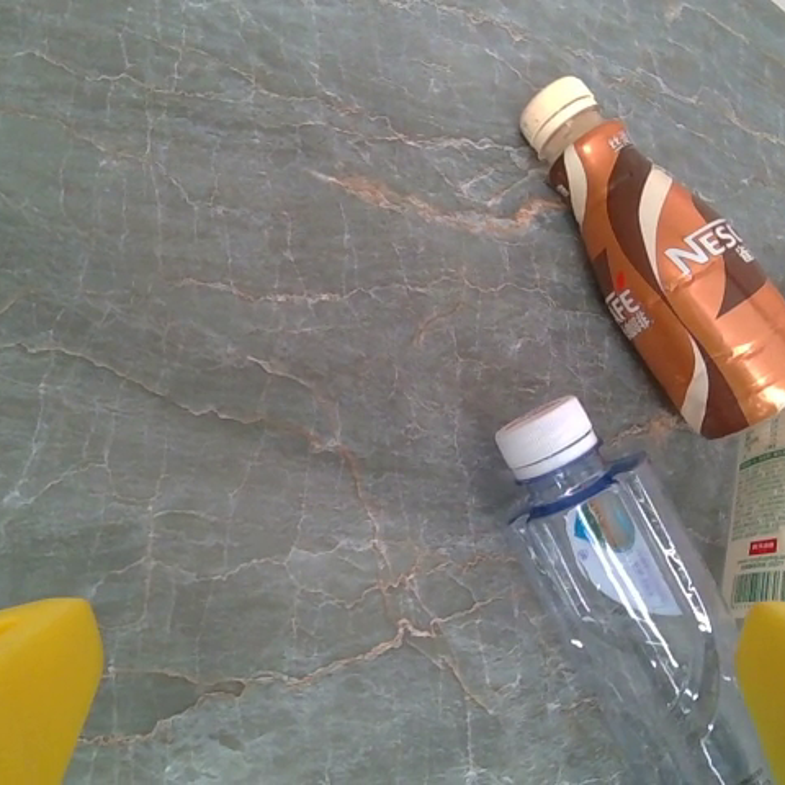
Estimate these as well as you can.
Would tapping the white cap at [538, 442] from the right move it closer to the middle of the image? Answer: yes
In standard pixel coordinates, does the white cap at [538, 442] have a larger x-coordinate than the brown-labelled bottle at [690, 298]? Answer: no
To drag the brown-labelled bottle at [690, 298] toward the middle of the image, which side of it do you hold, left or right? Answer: left
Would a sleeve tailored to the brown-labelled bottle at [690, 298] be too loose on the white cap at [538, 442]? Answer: yes
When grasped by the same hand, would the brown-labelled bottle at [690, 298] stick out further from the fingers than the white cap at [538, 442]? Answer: yes
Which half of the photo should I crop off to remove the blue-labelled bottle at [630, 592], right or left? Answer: right
